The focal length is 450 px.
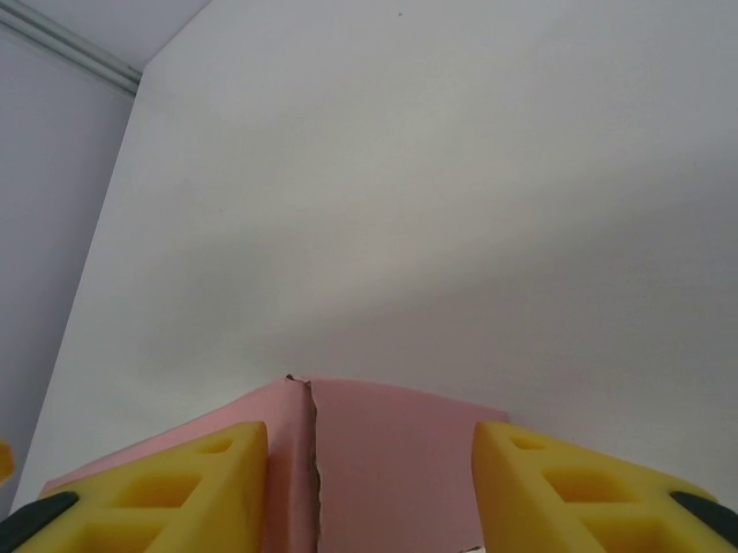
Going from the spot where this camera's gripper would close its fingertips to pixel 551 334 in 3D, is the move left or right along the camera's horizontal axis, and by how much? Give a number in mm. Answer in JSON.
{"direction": "right", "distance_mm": 65}

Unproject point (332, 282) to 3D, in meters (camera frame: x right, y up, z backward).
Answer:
(-0.022, -0.004, -0.253)

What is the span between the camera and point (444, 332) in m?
0.20

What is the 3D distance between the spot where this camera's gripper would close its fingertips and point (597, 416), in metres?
0.09

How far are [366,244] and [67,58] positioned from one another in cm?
64.7

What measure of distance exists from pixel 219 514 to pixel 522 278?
0.473 feet

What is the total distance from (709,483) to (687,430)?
14 mm

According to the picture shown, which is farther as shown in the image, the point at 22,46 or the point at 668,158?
the point at 22,46

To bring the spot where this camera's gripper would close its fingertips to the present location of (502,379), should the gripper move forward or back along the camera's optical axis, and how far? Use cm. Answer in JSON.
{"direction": "forward", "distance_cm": 7.8}

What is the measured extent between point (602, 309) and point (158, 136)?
0.54 metres

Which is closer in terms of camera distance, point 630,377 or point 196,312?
point 630,377

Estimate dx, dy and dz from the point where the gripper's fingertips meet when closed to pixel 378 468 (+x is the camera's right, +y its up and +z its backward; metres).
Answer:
(0.001, -0.010, -0.012)

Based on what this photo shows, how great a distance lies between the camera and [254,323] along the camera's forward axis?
29.5 cm

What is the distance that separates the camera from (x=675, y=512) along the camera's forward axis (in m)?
0.06

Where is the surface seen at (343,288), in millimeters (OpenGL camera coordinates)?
(-16, -7, -247)

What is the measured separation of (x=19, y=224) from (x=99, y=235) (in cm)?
10.1

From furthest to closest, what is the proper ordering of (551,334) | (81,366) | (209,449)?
(81,366) → (551,334) → (209,449)

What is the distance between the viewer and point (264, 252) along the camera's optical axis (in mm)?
311

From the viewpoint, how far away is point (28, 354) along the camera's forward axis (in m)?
0.58

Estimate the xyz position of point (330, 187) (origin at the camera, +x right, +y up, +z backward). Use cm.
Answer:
(-2.6, 5.5, -28.1)

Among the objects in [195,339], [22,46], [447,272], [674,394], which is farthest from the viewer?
[22,46]

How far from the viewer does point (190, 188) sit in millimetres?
430

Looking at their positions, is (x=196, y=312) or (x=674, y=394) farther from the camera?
(x=196, y=312)

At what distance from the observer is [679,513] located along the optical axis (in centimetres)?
5.8

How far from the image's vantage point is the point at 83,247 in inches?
25.03

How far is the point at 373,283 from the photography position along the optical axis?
232mm

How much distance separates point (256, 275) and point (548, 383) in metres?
0.21
